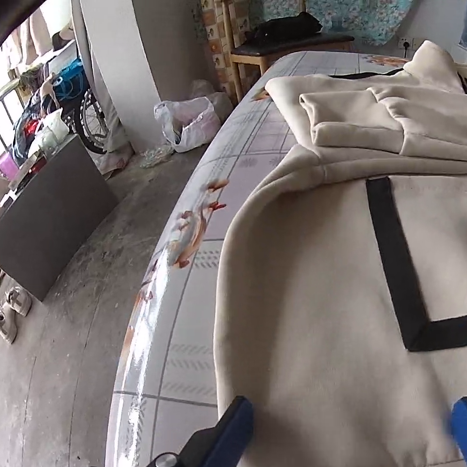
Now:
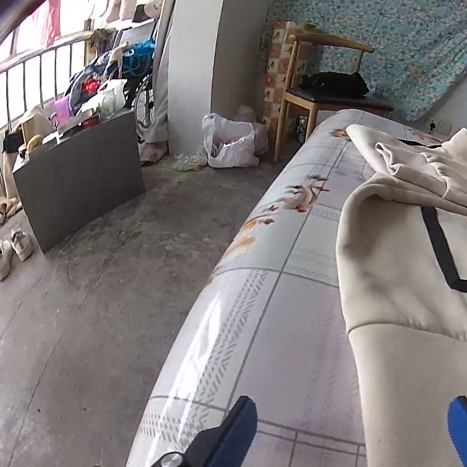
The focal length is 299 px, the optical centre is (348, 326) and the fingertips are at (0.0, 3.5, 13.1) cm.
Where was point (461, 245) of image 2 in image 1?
[431, 245]
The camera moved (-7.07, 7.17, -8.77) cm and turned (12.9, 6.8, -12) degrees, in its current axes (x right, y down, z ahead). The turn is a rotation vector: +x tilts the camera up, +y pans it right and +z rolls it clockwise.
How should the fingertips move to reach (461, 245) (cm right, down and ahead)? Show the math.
Match in image 1: (431, 245)
Lens distortion: significant, but it mostly cancels in the depth
Corrected for the turn = (431, 245) rotated by (-12.9, -6.8, 12) degrees = (399, 329)
Disparity in y = 329 - 245 = 84 px
Pixels from centre = 329 - 326 = 3 px
Depth = (focal length * move down - pixels from centre * move ahead) / disparity = (299 * 7.17 - 3 * (-8.77)) / 84 = (2143.83 - (-26.31)) / 84 = 2170.14 / 84 = 25.8 cm
Right of the camera ≈ 10.5 cm
Down from the camera ≈ -7.5 cm
Offset = (right, down, depth) - fingertips = (10.5, -7.5, 25.8) - (0.0, 3.5, 13.1) = (10.5, -11.0, 12.7) cm
Between the fingers? no
